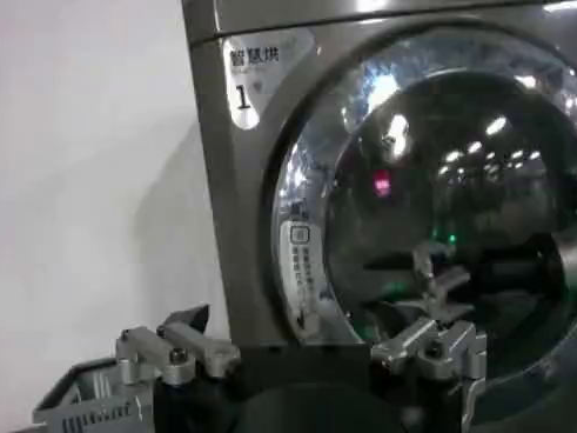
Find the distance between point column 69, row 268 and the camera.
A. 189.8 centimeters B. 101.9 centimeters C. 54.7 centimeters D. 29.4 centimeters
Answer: B
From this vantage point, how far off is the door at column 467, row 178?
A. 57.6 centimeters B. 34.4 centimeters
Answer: A
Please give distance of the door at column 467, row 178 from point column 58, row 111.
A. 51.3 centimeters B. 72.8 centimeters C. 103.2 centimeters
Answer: C
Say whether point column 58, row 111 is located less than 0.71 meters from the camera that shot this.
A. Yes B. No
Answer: B
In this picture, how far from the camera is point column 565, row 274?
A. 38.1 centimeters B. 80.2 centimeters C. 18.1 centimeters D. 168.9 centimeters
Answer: A
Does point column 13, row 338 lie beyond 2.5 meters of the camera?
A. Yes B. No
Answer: B
